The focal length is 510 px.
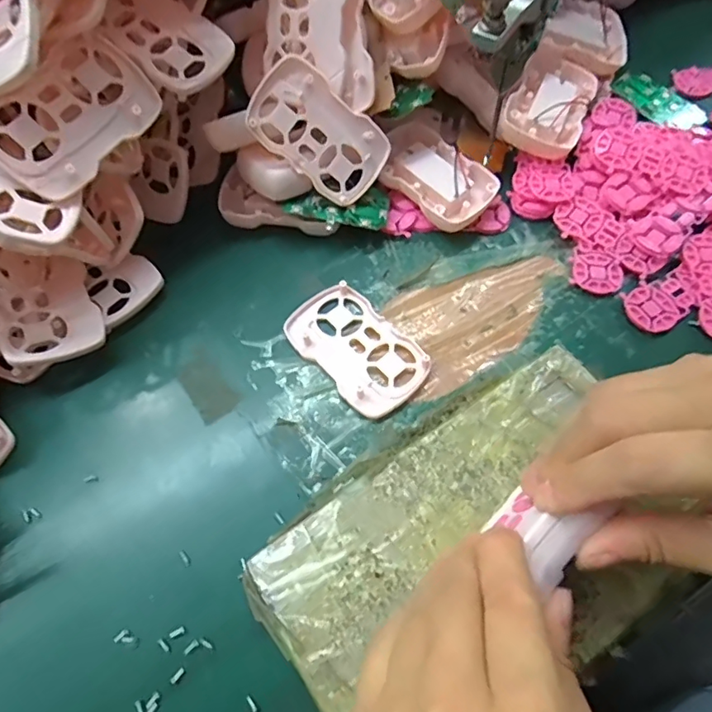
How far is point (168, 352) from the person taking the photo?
12.55 inches

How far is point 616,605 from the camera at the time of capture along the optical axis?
22.7cm

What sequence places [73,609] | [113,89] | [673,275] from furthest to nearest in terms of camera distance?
1. [673,275]
2. [113,89]
3. [73,609]

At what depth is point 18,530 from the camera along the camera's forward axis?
0.881 feet

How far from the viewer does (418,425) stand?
273 mm

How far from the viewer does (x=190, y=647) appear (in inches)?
9.47

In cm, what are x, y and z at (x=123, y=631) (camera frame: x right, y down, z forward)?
(-11.1, 13.2, 24.5)

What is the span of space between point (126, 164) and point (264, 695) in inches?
11.51

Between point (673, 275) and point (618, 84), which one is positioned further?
point (618, 84)

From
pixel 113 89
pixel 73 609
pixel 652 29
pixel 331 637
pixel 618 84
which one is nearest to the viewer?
pixel 331 637

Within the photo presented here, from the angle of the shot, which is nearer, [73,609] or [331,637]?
[331,637]

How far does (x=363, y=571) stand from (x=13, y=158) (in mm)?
269

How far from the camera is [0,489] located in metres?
0.279

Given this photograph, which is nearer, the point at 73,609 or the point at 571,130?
the point at 73,609

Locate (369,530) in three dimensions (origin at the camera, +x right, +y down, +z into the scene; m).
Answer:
(0.006, 0.083, 0.243)

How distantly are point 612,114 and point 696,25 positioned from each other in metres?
0.187

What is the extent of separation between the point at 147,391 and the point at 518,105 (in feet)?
1.047

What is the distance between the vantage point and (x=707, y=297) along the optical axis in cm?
32.3

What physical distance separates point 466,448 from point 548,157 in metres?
0.225

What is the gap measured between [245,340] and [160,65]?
16.2 cm

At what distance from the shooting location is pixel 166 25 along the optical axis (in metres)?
0.296

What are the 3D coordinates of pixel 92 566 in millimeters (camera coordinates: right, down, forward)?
(-135, 108, 262)

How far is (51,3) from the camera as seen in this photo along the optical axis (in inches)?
9.66
